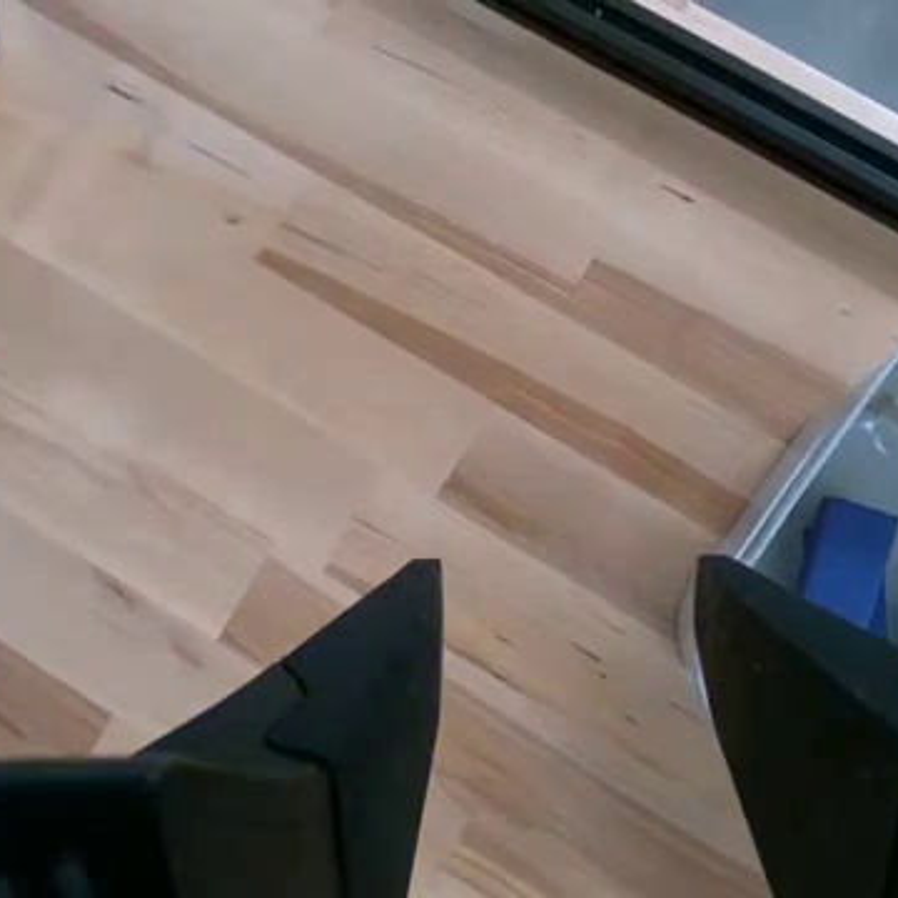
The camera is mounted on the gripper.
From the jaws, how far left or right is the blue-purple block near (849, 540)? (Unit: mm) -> Right: 111 millimeters
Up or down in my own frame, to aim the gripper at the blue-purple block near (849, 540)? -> Down
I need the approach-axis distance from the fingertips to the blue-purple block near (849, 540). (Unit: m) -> 0.159 meters
